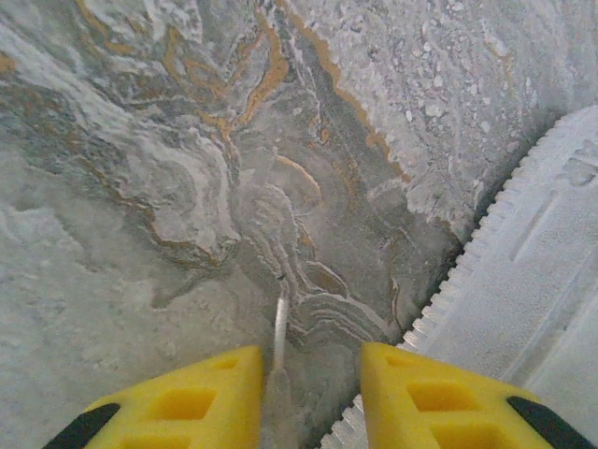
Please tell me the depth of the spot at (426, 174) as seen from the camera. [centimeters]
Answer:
About 10.6 cm.
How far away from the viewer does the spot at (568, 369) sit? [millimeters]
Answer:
About 75 mm.
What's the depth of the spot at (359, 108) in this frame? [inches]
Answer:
About 3.6 in.
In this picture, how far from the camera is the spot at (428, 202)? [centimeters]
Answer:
About 10.9 cm.
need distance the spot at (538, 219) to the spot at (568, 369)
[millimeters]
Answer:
About 42 mm.
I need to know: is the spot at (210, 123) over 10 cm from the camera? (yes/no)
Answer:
No.
